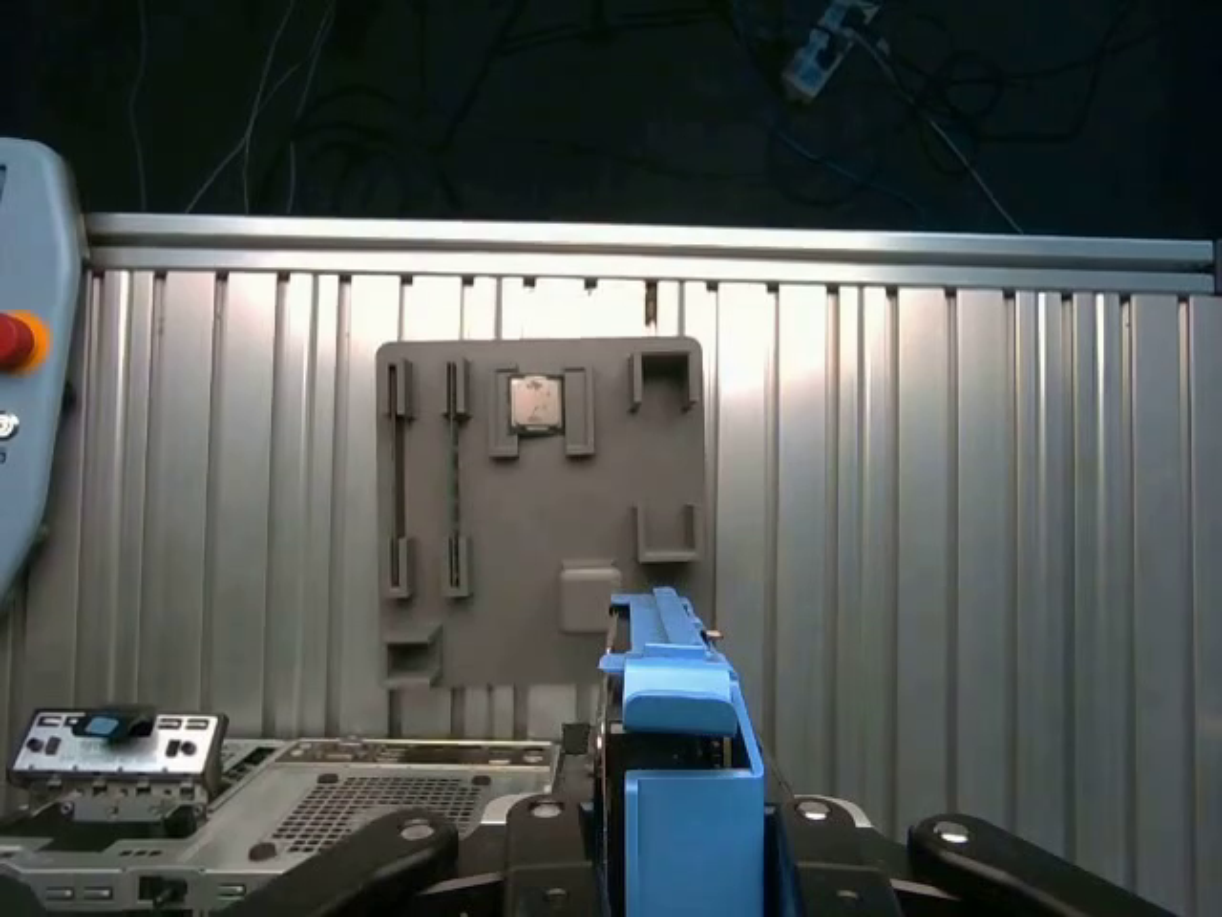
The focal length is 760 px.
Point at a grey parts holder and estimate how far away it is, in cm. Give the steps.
Position in the image: (541, 463)
Edges: (540, 341), (548, 683)
Size in pixels = √((548 − 540)² + (683 − 341)²) = 342 px
Physical size ≈ 21.6 cm
Distance = focal length × physical size ÷ size in pixels = 760 × 21.6 ÷ 342 = 48.0 cm
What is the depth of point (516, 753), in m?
0.45
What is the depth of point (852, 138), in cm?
134.1
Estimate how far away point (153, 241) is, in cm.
49.4
